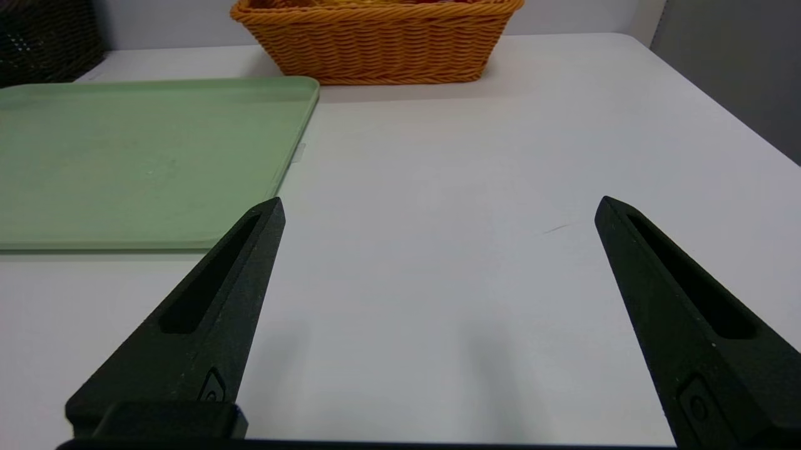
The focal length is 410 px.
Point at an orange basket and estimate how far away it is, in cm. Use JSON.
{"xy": [373, 41], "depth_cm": 41.0}
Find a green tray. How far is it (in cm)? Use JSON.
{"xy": [140, 161], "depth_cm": 35.0}
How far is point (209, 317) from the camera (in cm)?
7.5
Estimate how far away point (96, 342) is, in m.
0.216
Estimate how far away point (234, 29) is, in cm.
57.1
